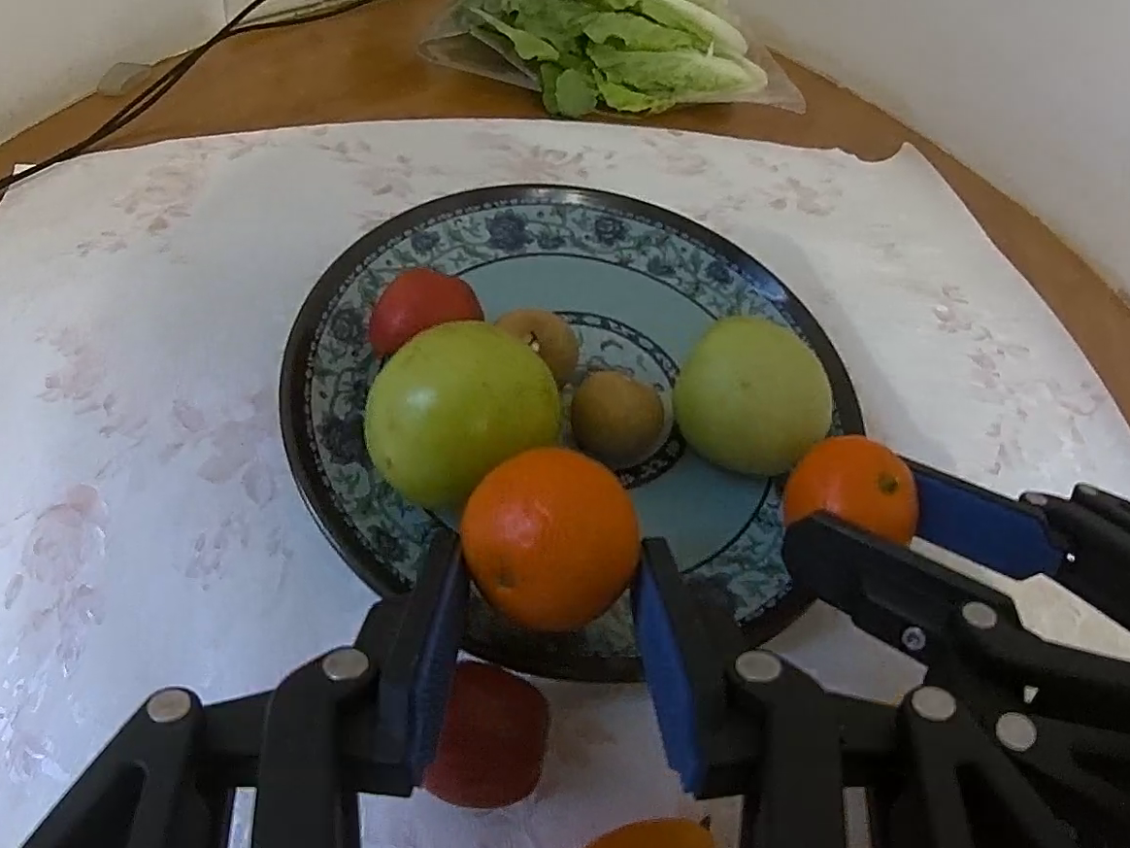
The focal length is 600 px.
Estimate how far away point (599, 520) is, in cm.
10.7
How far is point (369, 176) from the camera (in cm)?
24.8
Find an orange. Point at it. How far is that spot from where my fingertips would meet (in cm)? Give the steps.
Where the fingertips would meet: pixel (546, 555), depth ≈ 13.1 cm
Orange: pixel (550, 538), depth ≈ 10.3 cm
Ahead = object depth − fingertip depth = 10.3 − 13.1 = -2.8 cm
Right of the fingertips ≈ 0.1 cm
Down from the fingertips ≈ -1.0 cm
Distance = √(ahead² + right² + down²) = √((-2.8)² + 0.1² + (-1.0)²) = 3.0 cm
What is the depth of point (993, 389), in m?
0.226
